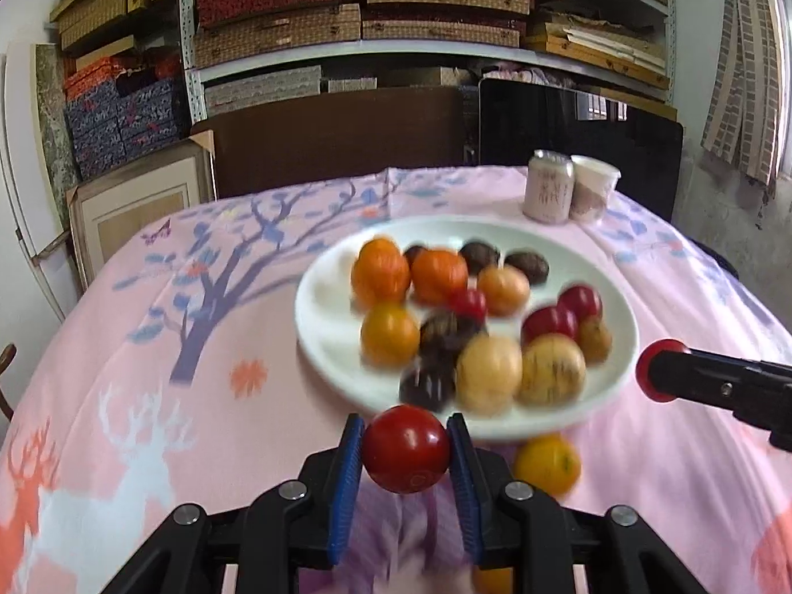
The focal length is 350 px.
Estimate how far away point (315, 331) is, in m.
0.225
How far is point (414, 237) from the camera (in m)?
0.331
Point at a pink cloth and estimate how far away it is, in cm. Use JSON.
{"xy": [175, 388], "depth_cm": 22.2}
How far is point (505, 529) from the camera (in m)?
0.068
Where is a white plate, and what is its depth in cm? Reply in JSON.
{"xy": [328, 324], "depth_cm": 24.5}
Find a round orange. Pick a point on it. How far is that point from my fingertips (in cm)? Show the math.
Where the fingertips would meet: at (403, 430), depth: about 13.1 cm
Round orange: at (379, 272), depth: about 24.5 cm
Forward = object depth - fingertip depth = 24.5 - 13.1 = 11.4 cm
Right of the fingertips: about -1.7 cm
Down from the fingertips: about -8.1 cm
Straight-line distance = sqrt(forward^2 + right^2 + down^2) = sqrt(11.4^2 + (-1.7)^2 + (-8.1)^2) = 14.1 cm
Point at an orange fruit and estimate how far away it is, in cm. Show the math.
Position in the image: (388, 329)
Edges: (390, 303), (390, 367)
Size in the image = 367 - 303 = 64 px
Physical size: about 4.0 cm
Depth = focal length * physical size / size in the image = 350 * 4.0 / 64 = 21.9 cm
